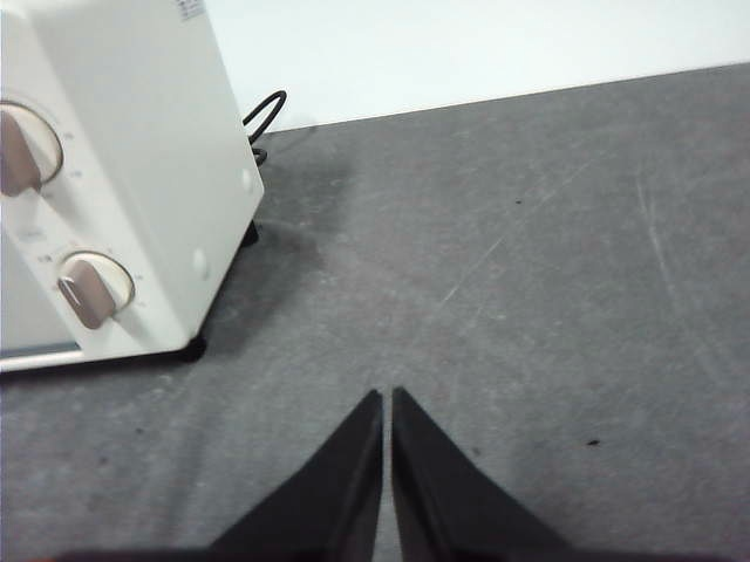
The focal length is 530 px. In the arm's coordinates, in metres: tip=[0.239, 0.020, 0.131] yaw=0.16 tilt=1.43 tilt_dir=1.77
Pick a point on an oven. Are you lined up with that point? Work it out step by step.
Oven: at (117, 176)
Spot straight below the gripper: below the picture
Offset right in the picture ~ -0.120 m
Offset up in the picture ~ 0.146 m
Picture right, in the arm's axes = (cos(yaw), sin(yaw)) = (cos(0.16), sin(0.16)) = (0.987, 0.159)
Picture up, in the arm's axes = (-sin(yaw), cos(yaw)) = (-0.159, 0.987)
Move = offset right * picture right + offset up * picture up = -0.120 * (0.987, 0.159) + 0.146 * (-0.159, 0.987) = (-0.142, 0.125) m
New position = tip + move = (0.239, 0.020) + (-0.142, 0.125) = (0.097, 0.145) m
Length of the move = sqrt((-0.142)**2 + 0.125**2) = 0.189 m
Lined up (within 0.02 m)? 0.189 >= 0.02, so no
